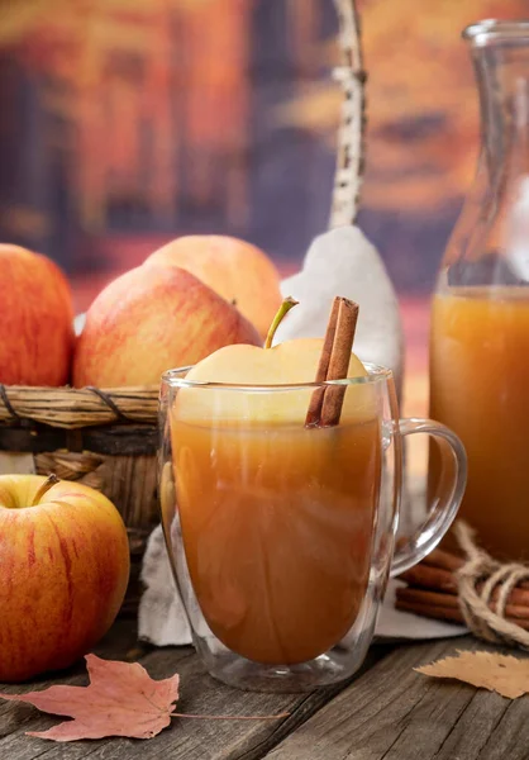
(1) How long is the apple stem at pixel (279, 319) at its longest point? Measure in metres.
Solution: roughly 0.021 m
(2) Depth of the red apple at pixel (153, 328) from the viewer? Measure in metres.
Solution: roughly 0.697 m
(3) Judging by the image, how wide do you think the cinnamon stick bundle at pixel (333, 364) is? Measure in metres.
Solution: roughly 0.011 m
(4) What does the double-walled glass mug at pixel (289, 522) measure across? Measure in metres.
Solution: roughly 0.102 m
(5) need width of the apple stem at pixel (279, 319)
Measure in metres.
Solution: roughly 0.003 m
